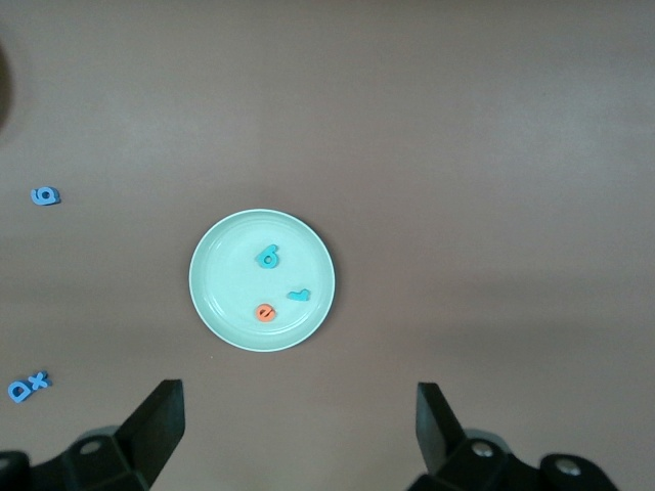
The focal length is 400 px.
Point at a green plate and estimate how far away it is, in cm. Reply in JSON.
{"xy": [260, 258], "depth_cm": 54.9}
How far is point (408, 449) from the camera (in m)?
0.595
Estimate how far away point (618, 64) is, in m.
0.509
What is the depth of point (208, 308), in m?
0.554
